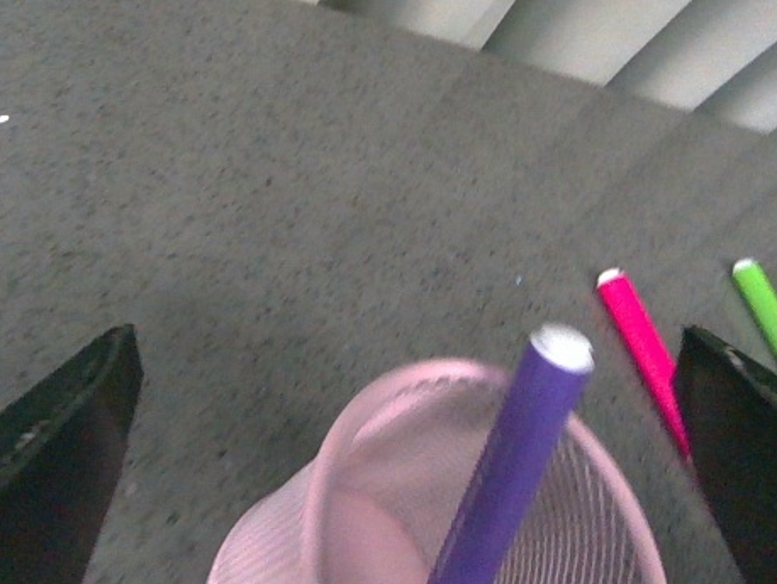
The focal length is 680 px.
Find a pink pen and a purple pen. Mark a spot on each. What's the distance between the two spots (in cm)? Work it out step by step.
Pink pen: at (655, 364), depth ≈ 34.3 cm
Purple pen: at (557, 362), depth ≈ 11.7 cm
Offset in the image plane ≈ 13.3 cm
Depth offset = 34.3 - 11.7 = 22.6 cm
Distance = √(offset in the image plane² + depth offset²) = √(13.3² + 22.6²) = 26.2 cm
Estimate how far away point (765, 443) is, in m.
0.081
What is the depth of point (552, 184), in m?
0.420
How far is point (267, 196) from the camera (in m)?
0.307
